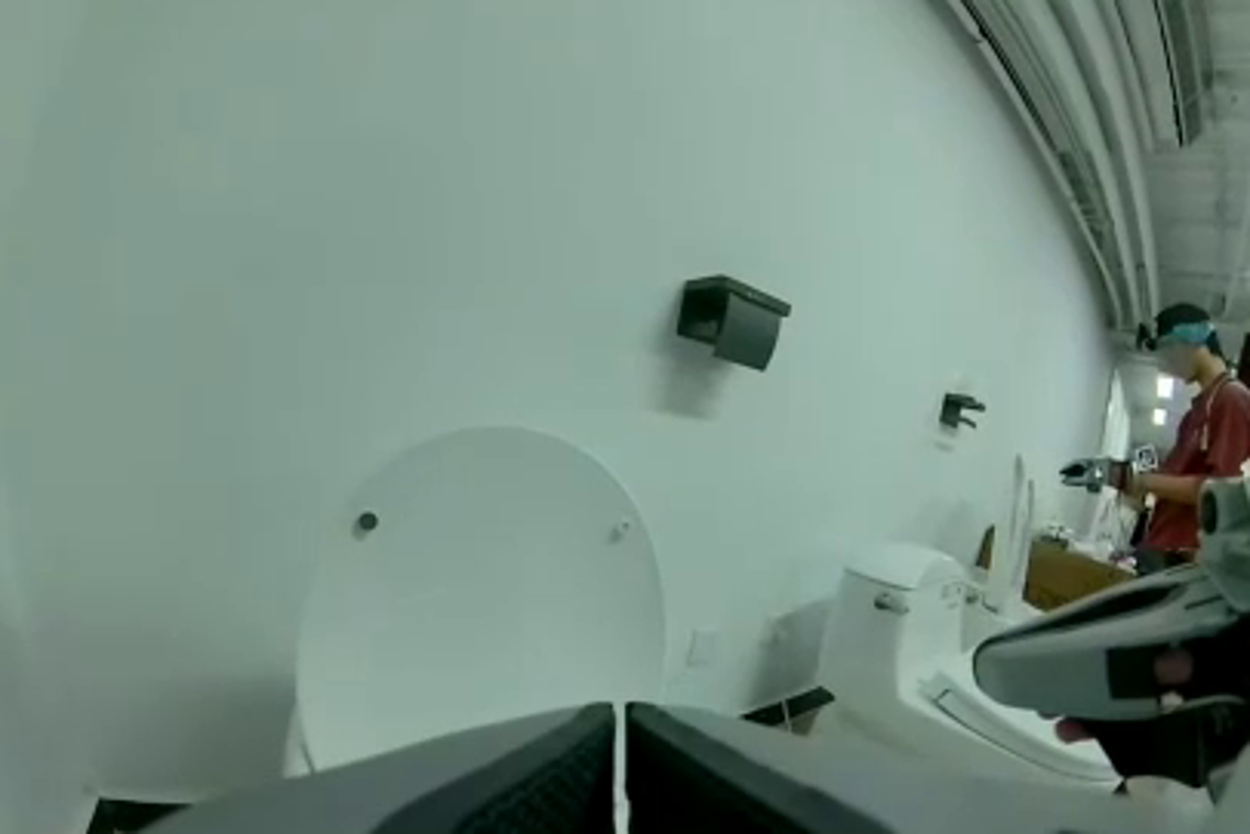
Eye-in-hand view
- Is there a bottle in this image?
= no
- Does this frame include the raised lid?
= yes
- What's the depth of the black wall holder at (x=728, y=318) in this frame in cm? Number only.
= 73.0
